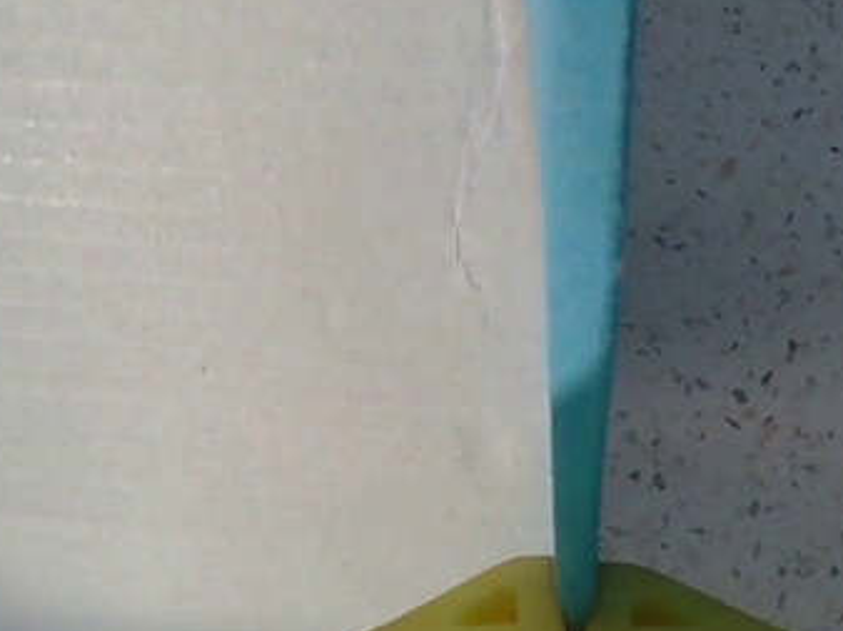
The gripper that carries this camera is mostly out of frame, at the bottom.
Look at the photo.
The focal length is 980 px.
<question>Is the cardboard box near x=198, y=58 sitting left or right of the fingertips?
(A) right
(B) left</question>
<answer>B</answer>
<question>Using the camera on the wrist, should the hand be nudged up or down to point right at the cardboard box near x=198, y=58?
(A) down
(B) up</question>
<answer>B</answer>
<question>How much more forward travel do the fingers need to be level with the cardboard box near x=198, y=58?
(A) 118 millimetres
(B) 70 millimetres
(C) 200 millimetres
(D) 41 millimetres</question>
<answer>D</answer>
